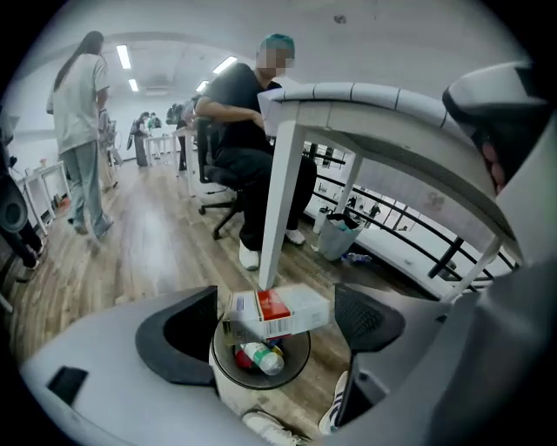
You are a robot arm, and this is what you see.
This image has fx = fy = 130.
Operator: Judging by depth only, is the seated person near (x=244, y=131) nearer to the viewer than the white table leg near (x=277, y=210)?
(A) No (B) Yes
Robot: (A) No
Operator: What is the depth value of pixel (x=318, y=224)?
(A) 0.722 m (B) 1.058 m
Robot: (B) 1.058 m
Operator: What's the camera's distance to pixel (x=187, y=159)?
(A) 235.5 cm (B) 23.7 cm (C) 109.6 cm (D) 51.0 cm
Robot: (C) 109.6 cm
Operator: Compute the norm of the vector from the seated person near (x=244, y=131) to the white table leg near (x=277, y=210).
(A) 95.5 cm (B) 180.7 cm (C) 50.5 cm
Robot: (C) 50.5 cm
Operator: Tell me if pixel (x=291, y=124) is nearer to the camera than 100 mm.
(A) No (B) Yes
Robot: (A) No
